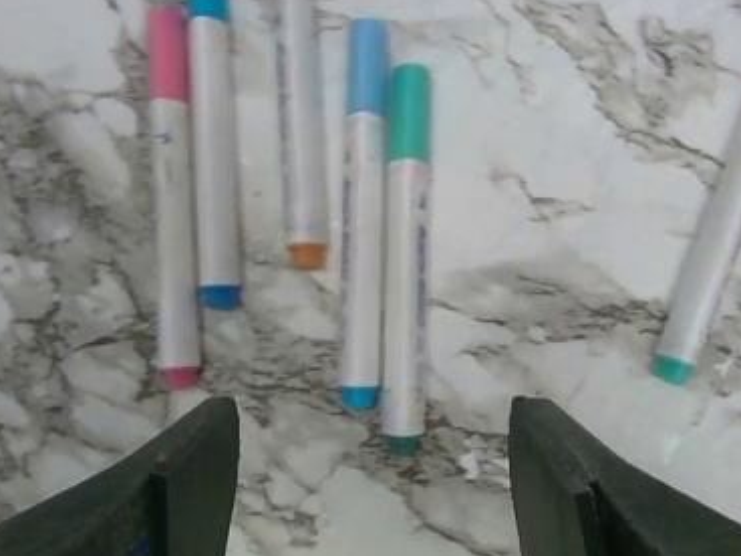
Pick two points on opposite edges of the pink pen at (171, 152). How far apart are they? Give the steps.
Physical span: about 12.2 cm
Edge pixels: (167, 8), (180, 387)
Span in pixels = sqrt((180 - 167)^2 + (387 - 8)^2) = 379 px
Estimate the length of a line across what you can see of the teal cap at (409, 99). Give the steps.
Physical span: about 2.9 cm
Edge pixels: (409, 65), (409, 158)
Span in pixels = 158 - 65 = 93 px
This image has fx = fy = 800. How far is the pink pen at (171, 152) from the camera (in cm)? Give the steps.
Depth = focal length * physical span / span in pixels = 800 * 12.2 / 379 = 25.8 cm
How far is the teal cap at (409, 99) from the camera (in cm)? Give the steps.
Depth = focal length * physical span / span in pixels = 800 * 2.9 / 93 = 24.9 cm
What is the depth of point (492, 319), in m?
0.255
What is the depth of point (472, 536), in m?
0.254
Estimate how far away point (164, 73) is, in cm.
25.4
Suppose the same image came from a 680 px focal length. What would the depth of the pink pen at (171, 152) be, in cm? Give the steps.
Depth = focal length * physical span / span in pixels = 680 * 12.2 / 379 = 21.9 cm
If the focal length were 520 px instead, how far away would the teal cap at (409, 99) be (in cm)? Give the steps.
Depth = focal length * physical span / span in pixels = 520 * 2.9 / 93 = 16.2 cm
